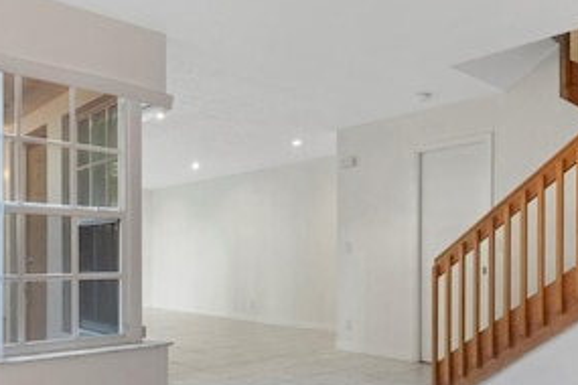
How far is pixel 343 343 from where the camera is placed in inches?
253

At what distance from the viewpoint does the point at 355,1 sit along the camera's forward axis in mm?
3357

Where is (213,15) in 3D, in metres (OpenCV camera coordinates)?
(-0.43, -1.08, 3.65)

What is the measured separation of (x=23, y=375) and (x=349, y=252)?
13.1 ft

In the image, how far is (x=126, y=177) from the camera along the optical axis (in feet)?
12.6

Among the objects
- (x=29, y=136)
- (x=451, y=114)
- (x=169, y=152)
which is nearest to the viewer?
(x=29, y=136)

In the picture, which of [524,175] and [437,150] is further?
[437,150]

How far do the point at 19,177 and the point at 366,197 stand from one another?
12.4ft

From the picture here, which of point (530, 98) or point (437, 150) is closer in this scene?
point (530, 98)

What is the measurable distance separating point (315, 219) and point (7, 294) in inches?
213

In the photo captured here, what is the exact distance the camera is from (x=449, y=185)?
5510mm

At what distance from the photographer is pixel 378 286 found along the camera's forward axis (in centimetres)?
608

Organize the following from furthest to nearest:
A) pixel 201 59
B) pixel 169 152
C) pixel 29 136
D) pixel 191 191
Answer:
pixel 191 191 → pixel 169 152 → pixel 201 59 → pixel 29 136

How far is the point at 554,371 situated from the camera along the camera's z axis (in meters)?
3.49

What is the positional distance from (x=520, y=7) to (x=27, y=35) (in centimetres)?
291

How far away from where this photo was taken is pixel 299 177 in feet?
28.6

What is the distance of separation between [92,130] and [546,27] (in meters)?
3.06

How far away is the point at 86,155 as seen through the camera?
3787 millimetres

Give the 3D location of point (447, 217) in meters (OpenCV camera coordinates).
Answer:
(1.67, 0.28, 5.49)

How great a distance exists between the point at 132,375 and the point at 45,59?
6.67 ft

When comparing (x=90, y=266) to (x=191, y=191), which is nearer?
(x=90, y=266)

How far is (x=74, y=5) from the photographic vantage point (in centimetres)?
366

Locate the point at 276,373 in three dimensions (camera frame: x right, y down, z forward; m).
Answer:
(-0.10, 1.79, 5.16)
